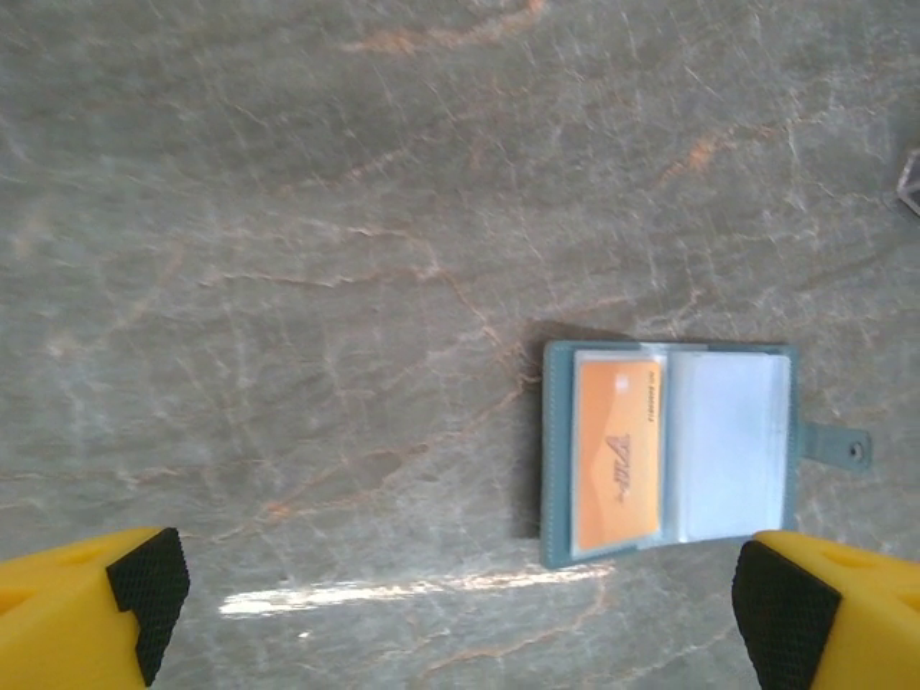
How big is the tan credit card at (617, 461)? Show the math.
Physical span ≈ 8.7 cm
Opposite edges: (617, 361), (617, 541)
Apparent span = 541 − 361 = 180 px
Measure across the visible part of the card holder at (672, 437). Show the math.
Physical span ≈ 10.0 cm
Opposite edges: (704, 539), (708, 344)
Apparent span = √((708 − 704)² + (539 − 344)²) = 195 px
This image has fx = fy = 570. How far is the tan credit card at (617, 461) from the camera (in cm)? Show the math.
Distance = focal length × physical span / apparent span = 570 × 8.7 / 180 = 27.6 cm
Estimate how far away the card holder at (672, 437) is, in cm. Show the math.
Distance = focal length × physical span / apparent span = 570 × 10.0 / 195 = 29.2 cm
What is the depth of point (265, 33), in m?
0.23
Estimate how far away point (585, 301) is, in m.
0.28
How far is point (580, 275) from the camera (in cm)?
27.6
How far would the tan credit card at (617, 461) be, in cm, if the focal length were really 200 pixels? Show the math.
Distance = focal length × physical span / apparent span = 200 × 8.7 / 180 = 9.7 cm
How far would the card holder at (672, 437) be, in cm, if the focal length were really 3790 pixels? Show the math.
Distance = focal length × physical span / apparent span = 3790 × 10.0 / 195 = 194.4 cm
